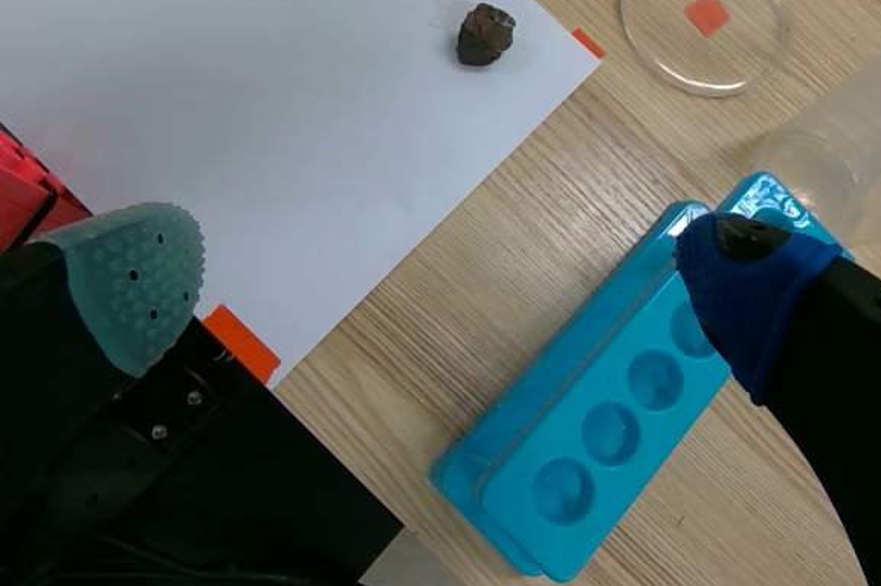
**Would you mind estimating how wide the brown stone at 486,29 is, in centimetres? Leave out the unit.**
2.2

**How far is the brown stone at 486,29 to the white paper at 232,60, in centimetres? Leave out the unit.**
11.4

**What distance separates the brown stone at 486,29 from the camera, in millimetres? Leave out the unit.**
267

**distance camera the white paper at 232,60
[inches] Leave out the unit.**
10.4

